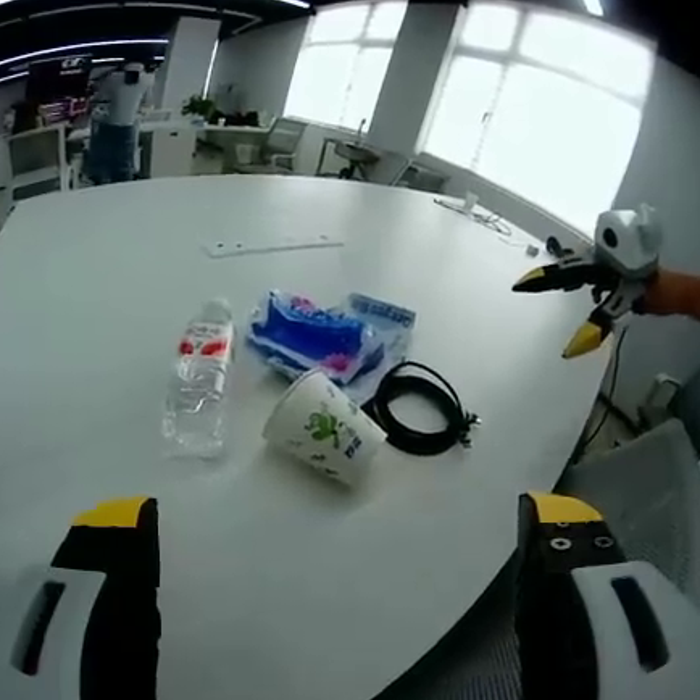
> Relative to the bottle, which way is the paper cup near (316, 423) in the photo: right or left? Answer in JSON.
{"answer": "right"}
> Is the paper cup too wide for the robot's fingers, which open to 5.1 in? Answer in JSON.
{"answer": false}
